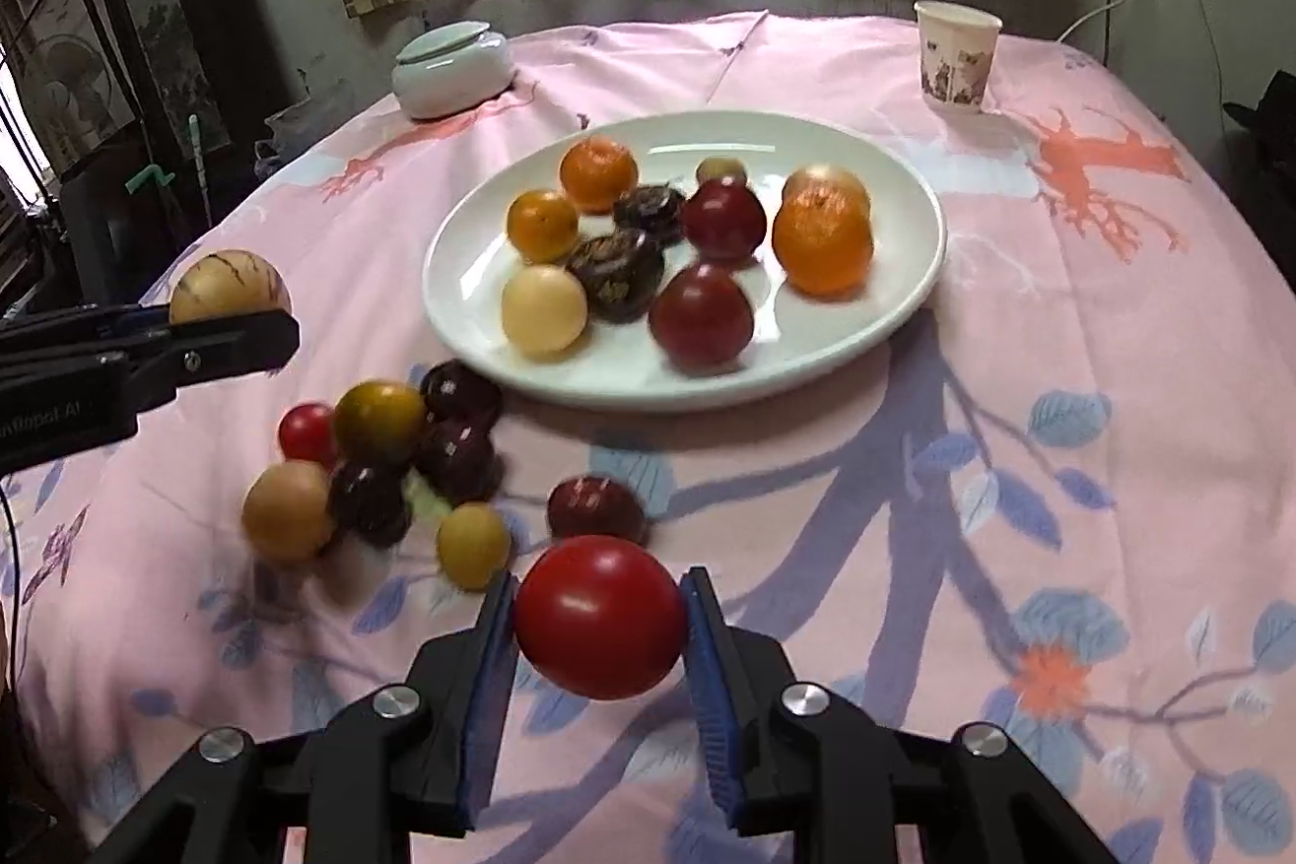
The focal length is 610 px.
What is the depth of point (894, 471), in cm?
19.5
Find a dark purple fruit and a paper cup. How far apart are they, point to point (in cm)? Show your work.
Dark purple fruit: pixel (586, 503), depth ≈ 18.6 cm
Paper cup: pixel (958, 41), depth ≈ 32.1 cm
Offset in the image plane ≈ 41.1 cm
Depth offset = 32.1 - 18.6 = 13.5 cm
Total distance = √(offset in the image plane² + depth offset²) = √(41.1² + 13.5²) = 43.3 cm
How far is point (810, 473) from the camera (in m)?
0.205
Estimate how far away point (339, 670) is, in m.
0.186
